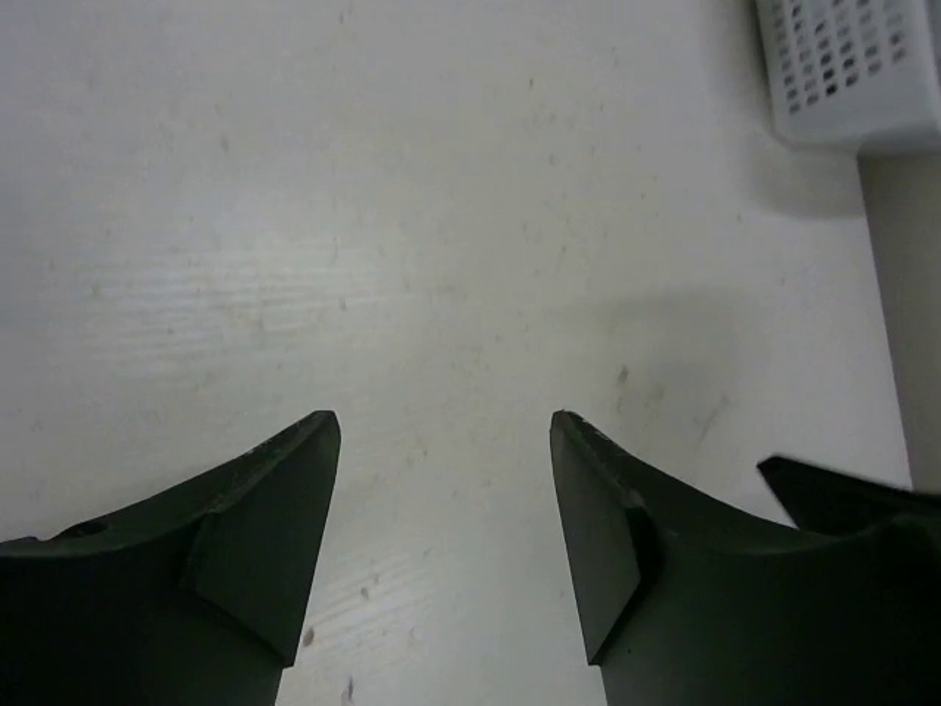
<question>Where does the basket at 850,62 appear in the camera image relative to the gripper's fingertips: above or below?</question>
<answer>Above.</answer>
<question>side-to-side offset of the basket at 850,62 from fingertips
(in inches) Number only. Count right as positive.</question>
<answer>10.4</answer>
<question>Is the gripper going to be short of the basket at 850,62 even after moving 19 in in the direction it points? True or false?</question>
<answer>False.</answer>
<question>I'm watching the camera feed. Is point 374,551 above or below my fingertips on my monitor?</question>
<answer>Below.</answer>
